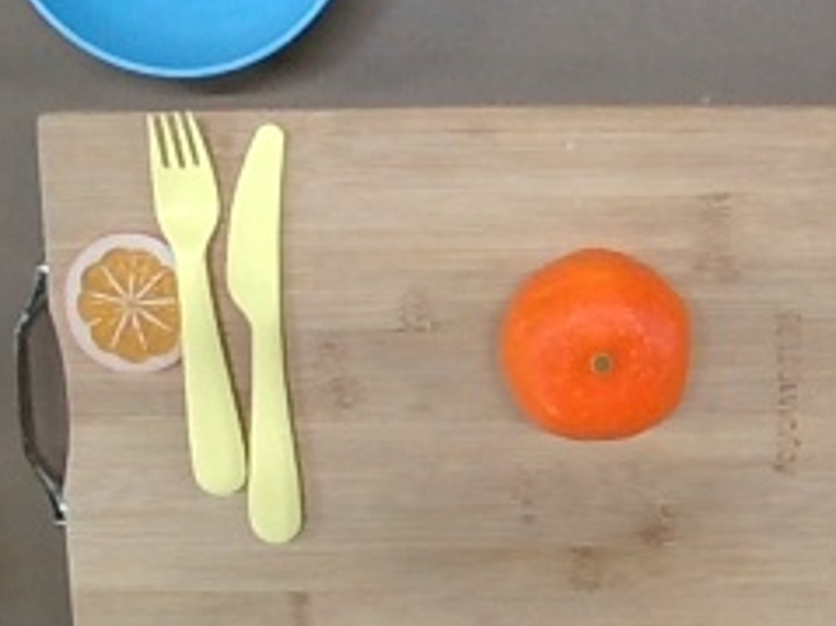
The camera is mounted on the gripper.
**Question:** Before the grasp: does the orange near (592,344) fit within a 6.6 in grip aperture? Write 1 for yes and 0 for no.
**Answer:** 1

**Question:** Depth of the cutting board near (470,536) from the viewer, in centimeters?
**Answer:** 56.9

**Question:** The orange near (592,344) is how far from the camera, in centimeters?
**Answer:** 49.5

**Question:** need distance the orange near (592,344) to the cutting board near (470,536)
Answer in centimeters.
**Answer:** 12.3

